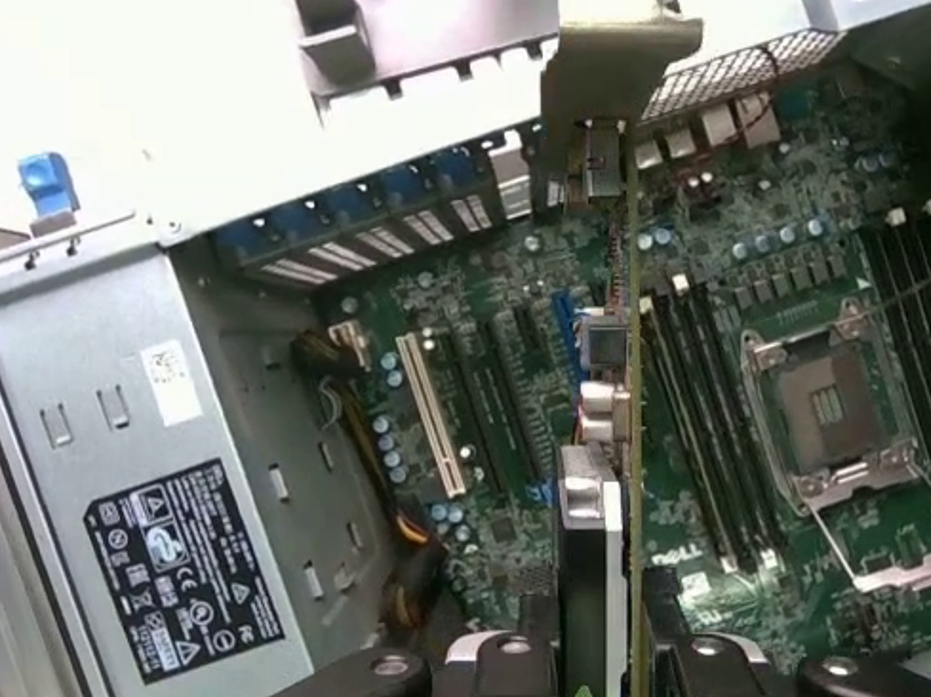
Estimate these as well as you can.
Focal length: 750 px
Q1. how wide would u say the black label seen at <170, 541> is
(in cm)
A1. 4.9 centimetres

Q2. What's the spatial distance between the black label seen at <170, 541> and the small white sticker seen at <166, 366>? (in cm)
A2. 5.8 centimetres

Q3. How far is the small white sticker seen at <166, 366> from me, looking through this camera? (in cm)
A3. 24.5 centimetres

